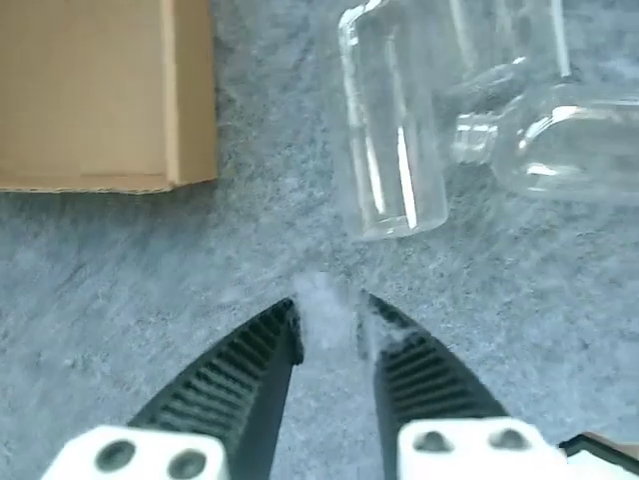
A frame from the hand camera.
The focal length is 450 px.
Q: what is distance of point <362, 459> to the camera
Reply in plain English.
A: The depth of point <362, 459> is 23.7 cm.
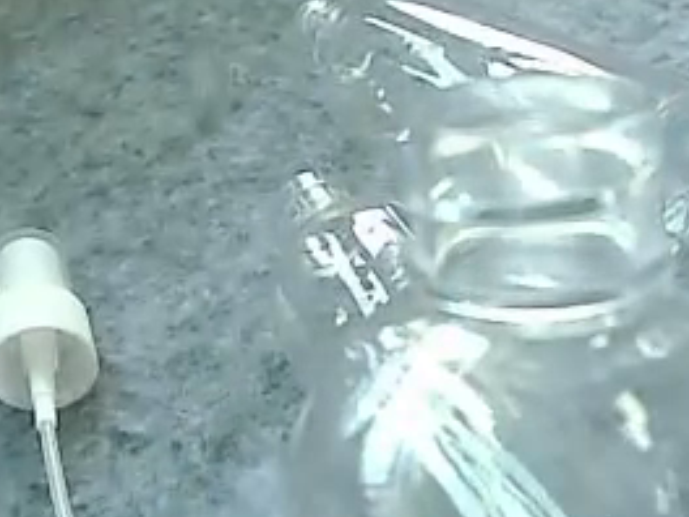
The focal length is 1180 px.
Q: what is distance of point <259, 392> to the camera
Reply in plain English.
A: The depth of point <259, 392> is 24.7 cm.
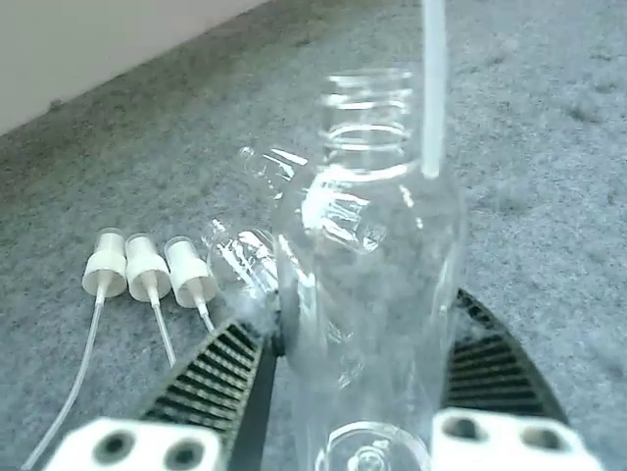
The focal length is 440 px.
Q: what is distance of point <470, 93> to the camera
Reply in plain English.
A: The depth of point <470, 93> is 36.5 cm.
